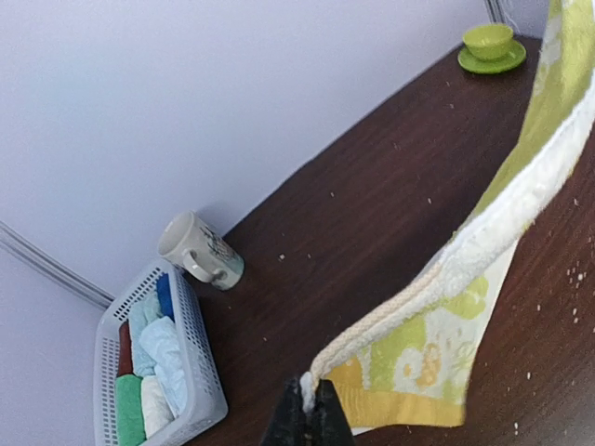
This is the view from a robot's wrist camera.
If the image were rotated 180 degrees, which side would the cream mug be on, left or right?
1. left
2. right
2
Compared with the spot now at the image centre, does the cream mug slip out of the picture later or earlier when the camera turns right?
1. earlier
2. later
1
